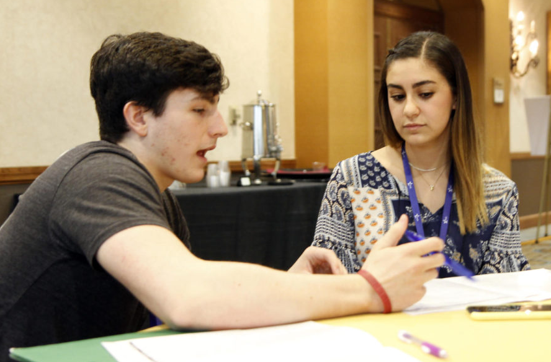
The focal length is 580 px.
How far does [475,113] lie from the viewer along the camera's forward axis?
1.85m

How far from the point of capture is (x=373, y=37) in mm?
5328

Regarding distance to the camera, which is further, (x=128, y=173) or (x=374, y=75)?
(x=374, y=75)

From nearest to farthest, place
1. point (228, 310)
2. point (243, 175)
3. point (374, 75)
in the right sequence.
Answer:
point (228, 310) → point (243, 175) → point (374, 75)

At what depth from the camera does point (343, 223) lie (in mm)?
1801

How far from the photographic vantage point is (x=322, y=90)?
466cm

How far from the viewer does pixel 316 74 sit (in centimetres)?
468

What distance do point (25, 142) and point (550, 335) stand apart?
2960 mm

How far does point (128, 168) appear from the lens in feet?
3.31

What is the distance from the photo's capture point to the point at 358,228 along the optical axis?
1792 mm

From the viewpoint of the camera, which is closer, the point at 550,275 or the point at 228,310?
the point at 228,310

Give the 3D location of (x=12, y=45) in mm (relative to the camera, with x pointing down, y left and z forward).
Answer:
(-726, 1406, 3121)

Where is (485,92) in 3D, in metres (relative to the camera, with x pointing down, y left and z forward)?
(-0.96, -2.29, 6.34)

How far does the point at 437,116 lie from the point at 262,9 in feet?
9.84

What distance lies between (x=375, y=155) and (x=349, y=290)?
3.40ft

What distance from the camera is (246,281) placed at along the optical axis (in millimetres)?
872

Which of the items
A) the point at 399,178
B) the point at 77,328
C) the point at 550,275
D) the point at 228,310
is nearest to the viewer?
the point at 228,310

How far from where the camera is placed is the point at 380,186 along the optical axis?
1841 millimetres

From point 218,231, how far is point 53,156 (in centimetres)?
114

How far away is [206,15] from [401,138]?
8.46 ft

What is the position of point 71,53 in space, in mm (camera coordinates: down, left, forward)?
(-741, 1187, 3386)

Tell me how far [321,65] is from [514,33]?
350 cm

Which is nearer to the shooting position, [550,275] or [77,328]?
[77,328]
